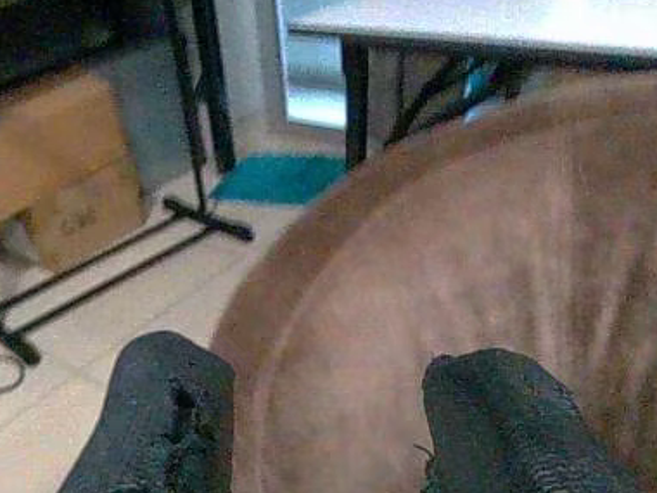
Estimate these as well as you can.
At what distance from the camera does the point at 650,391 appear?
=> I'd say 57 cm.
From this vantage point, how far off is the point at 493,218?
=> 58 cm from the camera.
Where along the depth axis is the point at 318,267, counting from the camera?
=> That's 55 cm.
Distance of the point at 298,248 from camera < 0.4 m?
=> No.
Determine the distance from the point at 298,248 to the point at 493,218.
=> About 16 cm.
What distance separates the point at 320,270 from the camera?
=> Somewhere near 55 cm.
